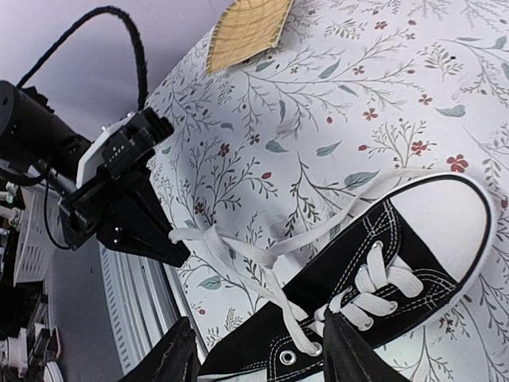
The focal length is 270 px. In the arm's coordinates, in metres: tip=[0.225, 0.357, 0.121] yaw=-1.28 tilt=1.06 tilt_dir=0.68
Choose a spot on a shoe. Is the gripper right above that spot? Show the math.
Shoe: pixel (407, 259)
Going straight down, the gripper lands at: (347, 319)
Gap right in the picture ≈ 0.053 m
Gap up in the picture ≈ 0.029 m
Picture right, in the arm's axes = (cos(yaw), sin(yaw)) = (cos(-1.28), sin(-1.28)) = (0.287, -0.958)
Picture up, in the arm's axes = (-sin(yaw), cos(yaw)) = (0.958, 0.287)
Move = gap right × picture right + gap up × picture up = 0.053 × (0.287, -0.958) + 0.029 × (0.958, 0.287) = (0.043, -0.042) m
Goal = tip + move = (0.225, 0.357) + (0.043, -0.042) = (0.268, 0.315) m
Length of the move = √(0.043² + (-0.042)²) = 0.060 m
Lined up (within 0.02 m)? 0.060 ≥ 0.02, so no
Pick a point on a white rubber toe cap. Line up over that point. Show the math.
White rubber toe cap: pixel (444, 210)
Going straight down, the gripper lands at: (347, 319)
Gap right in the picture ≈ 0.081 m
Gap up in the picture ≈ 0.051 m
Picture right, in the arm's axes = (cos(yaw), sin(yaw)) = (cos(-1.28), sin(-1.28)) = (0.287, -0.958)
Picture up, in the arm's axes = (-sin(yaw), cos(yaw)) = (0.958, 0.287)
Move = gap right × picture right + gap up × picture up = 0.081 × (0.287, -0.958) + 0.051 × (0.958, 0.287) = (0.072, -0.063) m
Goal = tip + move = (0.225, 0.357) + (0.072, -0.063) = (0.297, 0.294) m
Length of the move = √(0.072² + (-0.063)²) = 0.096 m
Lined up to begin with (within 0.02 m)? 0.096 ≥ 0.02, so no
